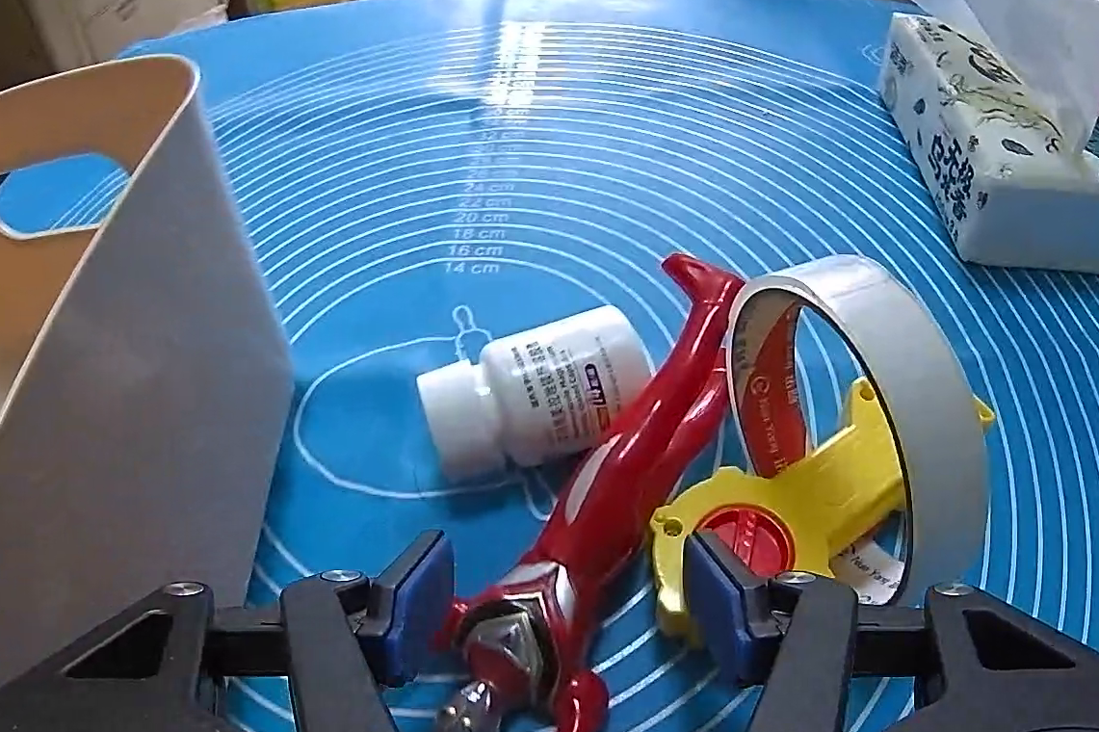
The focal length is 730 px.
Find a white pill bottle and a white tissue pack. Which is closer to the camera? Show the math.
White pill bottle: at (540, 395), depth ≈ 18.9 cm
White tissue pack: at (1033, 182), depth ≈ 21.8 cm
Compare the depths: 18.9 < 21.8
Answer: white pill bottle
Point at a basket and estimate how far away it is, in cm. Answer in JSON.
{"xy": [53, 421], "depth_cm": 9.8}
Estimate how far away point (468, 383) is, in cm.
19.2
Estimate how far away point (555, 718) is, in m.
0.16
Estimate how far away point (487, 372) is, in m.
0.19
